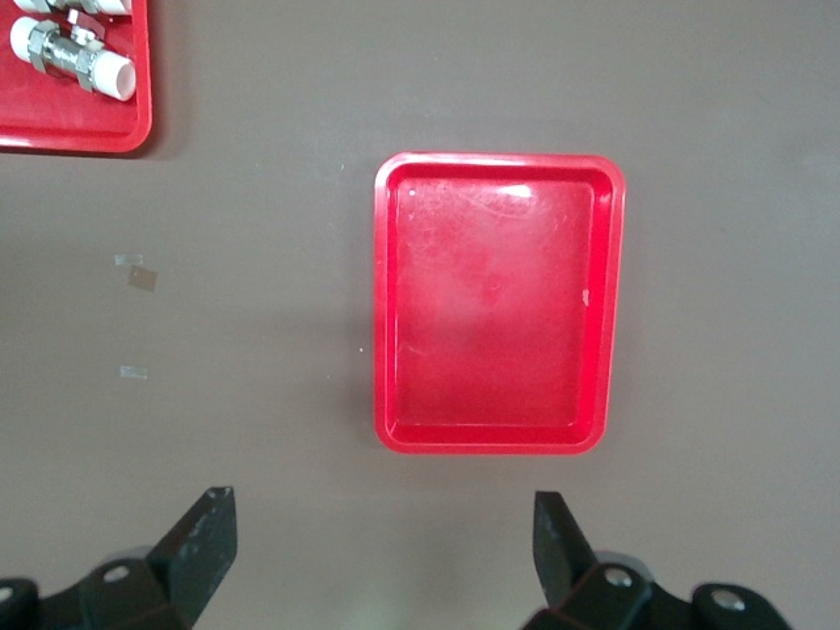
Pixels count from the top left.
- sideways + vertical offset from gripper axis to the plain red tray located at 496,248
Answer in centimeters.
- In the end effector's frame, pointing the fingers straight at the plain red tray located at 496,248 calls for a shift of 9.7 cm right and 8.9 cm up.
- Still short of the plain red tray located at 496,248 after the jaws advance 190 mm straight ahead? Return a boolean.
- true
